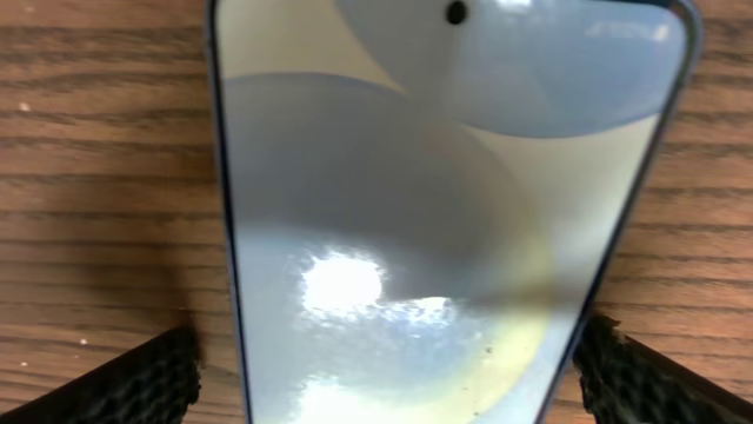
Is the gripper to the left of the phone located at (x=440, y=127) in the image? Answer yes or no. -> Yes.
